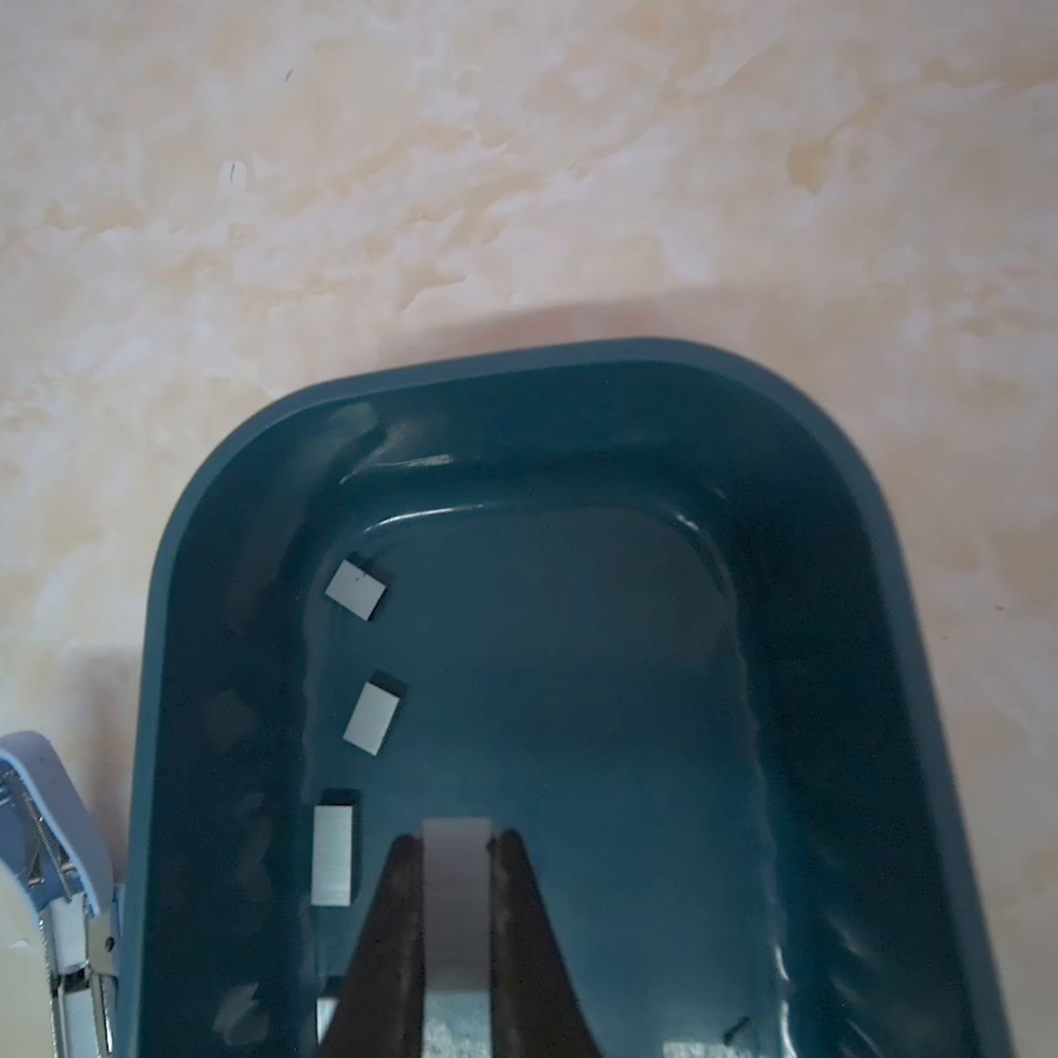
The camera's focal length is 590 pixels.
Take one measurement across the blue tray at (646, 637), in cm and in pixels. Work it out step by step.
True size ≈ 16.2 cm
Edges: (142, 698), (933, 698)
Size in pixels = 933 - 142 = 791 px
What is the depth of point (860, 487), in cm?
11.7
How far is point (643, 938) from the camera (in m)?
0.164
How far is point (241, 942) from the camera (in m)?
0.155
